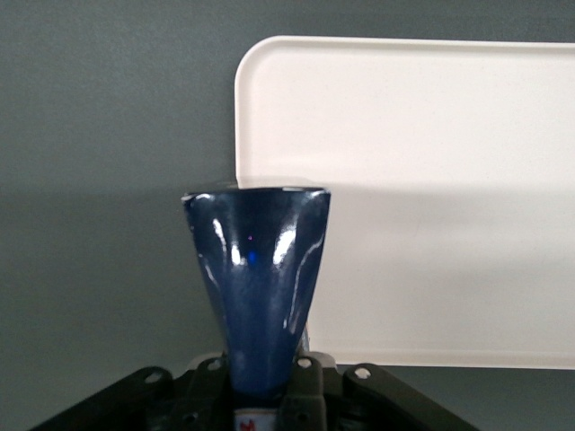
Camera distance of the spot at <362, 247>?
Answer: About 20.0 centimeters from the camera.
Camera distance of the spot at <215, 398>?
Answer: About 9.4 centimeters from the camera.
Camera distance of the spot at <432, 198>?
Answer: About 19.5 centimeters from the camera.
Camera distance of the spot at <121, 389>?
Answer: About 10.3 centimeters from the camera.
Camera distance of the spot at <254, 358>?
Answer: About 11.2 centimeters from the camera.
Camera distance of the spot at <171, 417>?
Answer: About 8.6 centimeters from the camera.
